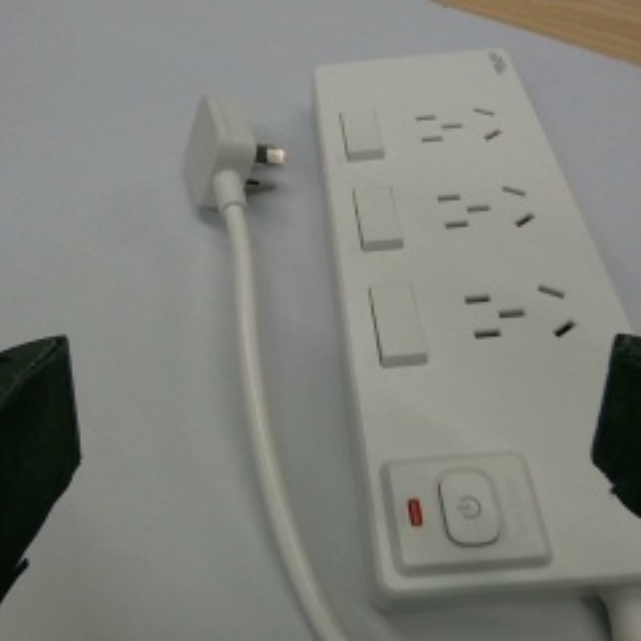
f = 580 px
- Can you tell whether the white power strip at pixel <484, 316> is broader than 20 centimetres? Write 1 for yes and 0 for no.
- 0
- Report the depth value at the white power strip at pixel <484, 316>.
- Roughly 18.0 centimetres.
